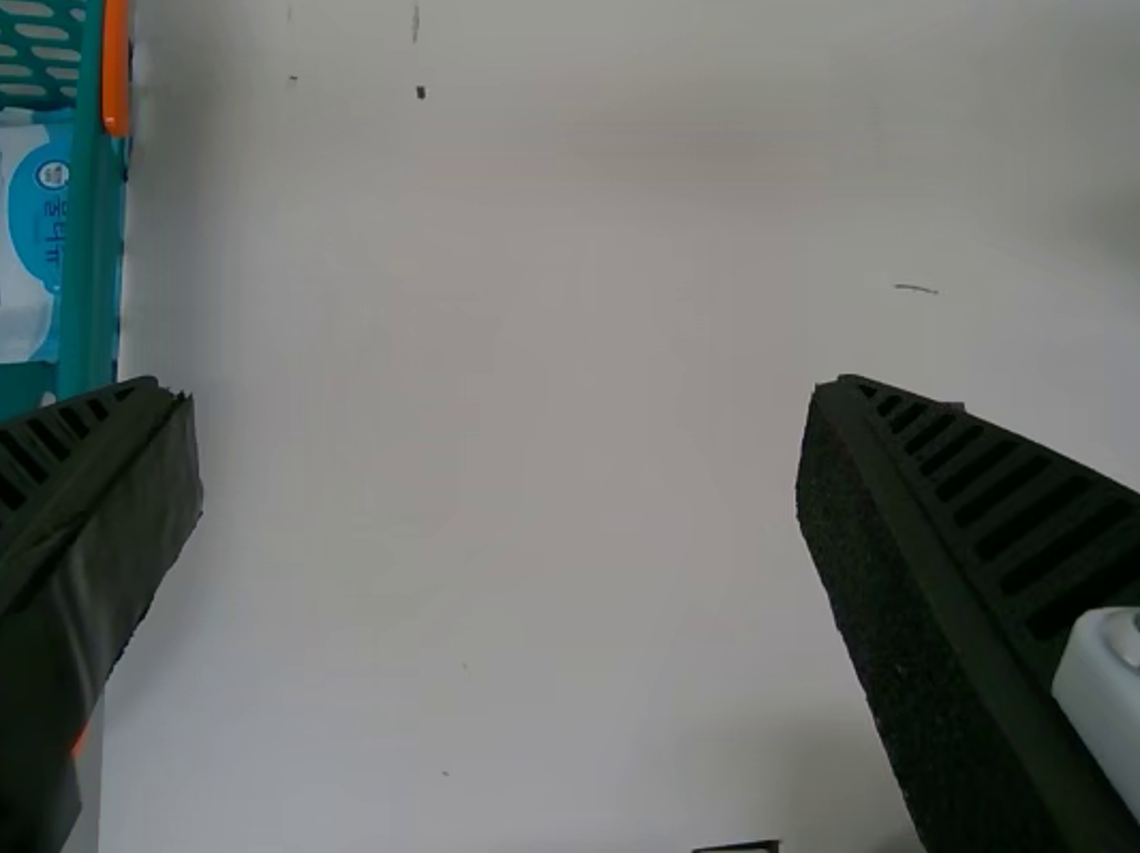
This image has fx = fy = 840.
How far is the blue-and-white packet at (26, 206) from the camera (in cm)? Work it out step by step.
Actual span ≈ 14.2 cm
Endpoints: (26, 110), (26, 360)
Span in the image = 360 - 110 = 250 px
Distance = focal length · actual span / span in the image = 840 · 14.2 / 250 = 47.7 cm
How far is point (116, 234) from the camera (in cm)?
34.4
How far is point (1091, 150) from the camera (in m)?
0.436
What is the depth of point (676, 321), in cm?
38.8
